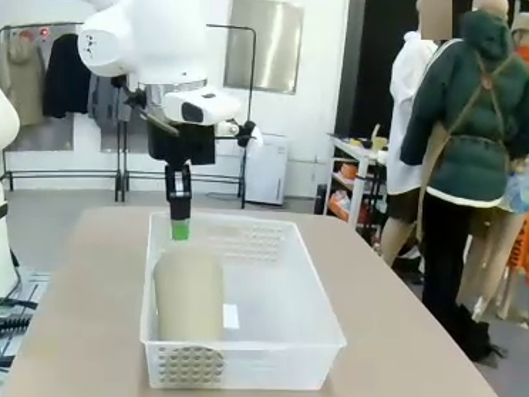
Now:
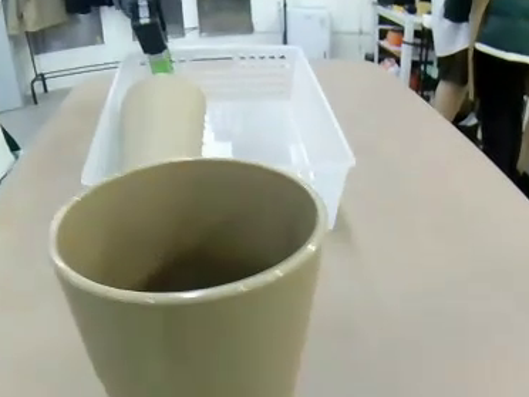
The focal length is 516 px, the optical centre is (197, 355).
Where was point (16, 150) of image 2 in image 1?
[16, 266]
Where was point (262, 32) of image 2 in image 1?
[223, 155]
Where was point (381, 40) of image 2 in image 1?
[335, 172]
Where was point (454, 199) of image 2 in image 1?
[410, 362]
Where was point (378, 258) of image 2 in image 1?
out of view
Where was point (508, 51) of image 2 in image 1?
[456, 196]
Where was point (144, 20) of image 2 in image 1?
[179, 193]
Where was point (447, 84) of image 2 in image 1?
[395, 221]
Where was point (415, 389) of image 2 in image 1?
out of view
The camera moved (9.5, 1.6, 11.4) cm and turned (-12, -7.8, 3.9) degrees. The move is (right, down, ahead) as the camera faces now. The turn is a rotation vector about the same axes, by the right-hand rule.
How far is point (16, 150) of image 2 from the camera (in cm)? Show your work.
Match in image 1: (16, 266)
Lens distortion: too large to triangulate
Depth ≈ 94.9 cm
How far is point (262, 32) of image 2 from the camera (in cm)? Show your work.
Match in image 1: (223, 155)
Lens distortion: too large to triangulate
Depth ≈ 322.7 cm
